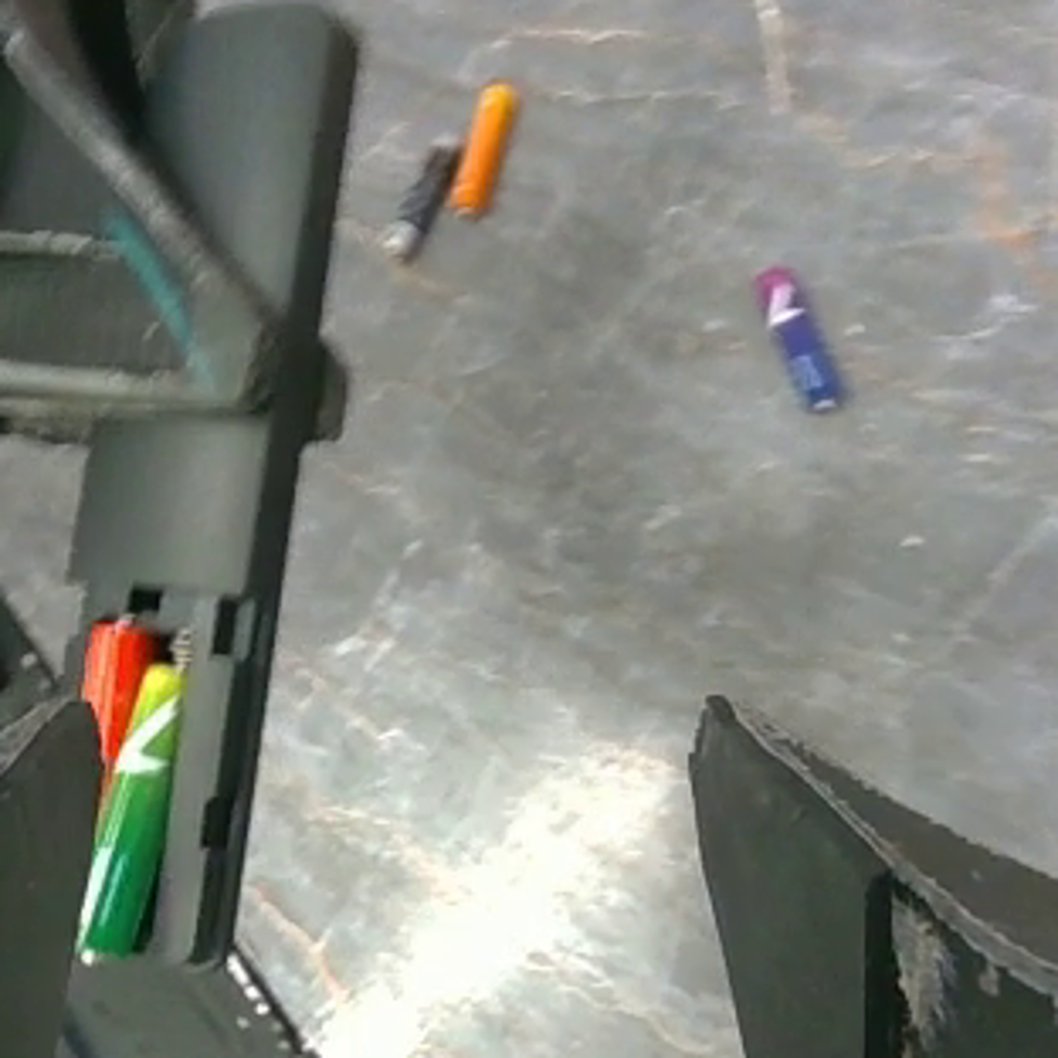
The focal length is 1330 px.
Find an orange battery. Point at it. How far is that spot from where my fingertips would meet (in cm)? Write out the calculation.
Where the fingertips would meet: pixel (391, 731), depth ≈ 14.9 cm
Orange battery: pixel (473, 191), depth ≈ 42.4 cm
Forward = object depth - fingertip depth = 42.4 - 14.9 = 27.5 cm
Right of the fingertips ≈ 2.2 cm
Down from the fingertips ≈ -13.9 cm
Distance = √(forward² + right² + down²) = √(27.5² + 2.2² + (-13.9)²) = 30.9 cm
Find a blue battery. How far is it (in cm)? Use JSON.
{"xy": [781, 303], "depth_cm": 36.8}
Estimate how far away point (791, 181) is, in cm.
38.6
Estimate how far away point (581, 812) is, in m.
0.364
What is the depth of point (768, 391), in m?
0.373
